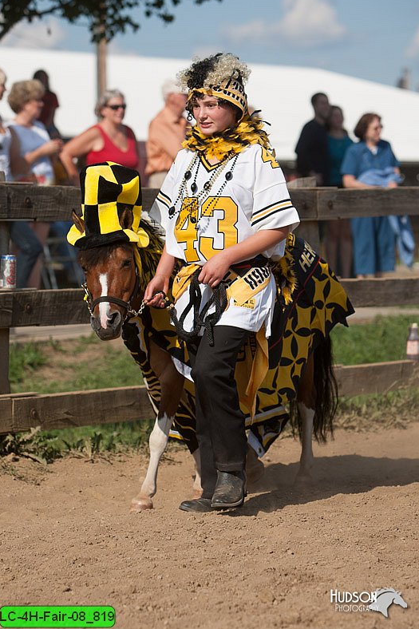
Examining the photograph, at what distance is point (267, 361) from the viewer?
923 centimetres

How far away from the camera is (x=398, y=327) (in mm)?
19858

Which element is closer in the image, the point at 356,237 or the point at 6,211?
the point at 6,211

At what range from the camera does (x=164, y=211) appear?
9430 millimetres

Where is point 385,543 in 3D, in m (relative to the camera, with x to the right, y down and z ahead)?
(0.76, 0.99, 8.09)

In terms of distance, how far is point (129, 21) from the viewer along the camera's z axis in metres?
27.8

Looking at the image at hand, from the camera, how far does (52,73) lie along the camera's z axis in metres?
45.3

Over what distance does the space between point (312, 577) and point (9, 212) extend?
15.0ft

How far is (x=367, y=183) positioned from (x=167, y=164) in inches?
148

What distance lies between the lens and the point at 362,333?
1914 centimetres

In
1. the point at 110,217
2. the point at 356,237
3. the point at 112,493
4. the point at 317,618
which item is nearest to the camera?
the point at 317,618

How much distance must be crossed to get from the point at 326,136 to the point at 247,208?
42.8 feet

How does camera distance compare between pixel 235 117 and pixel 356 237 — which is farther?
pixel 356 237

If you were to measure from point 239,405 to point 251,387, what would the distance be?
130mm

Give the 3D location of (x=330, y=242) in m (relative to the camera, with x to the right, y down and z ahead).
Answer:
(1.47, -0.88, 22.84)

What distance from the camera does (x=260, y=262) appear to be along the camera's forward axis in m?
9.10

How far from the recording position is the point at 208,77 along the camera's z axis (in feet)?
29.2

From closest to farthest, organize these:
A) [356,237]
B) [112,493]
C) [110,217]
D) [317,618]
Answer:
[317,618], [110,217], [112,493], [356,237]

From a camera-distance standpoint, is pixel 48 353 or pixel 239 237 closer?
pixel 239 237

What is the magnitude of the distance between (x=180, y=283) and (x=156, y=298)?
219 millimetres

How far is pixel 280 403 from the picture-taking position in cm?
1009

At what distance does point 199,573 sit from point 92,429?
6324mm

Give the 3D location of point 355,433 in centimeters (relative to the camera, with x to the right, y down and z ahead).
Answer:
(104, 84, 1340)
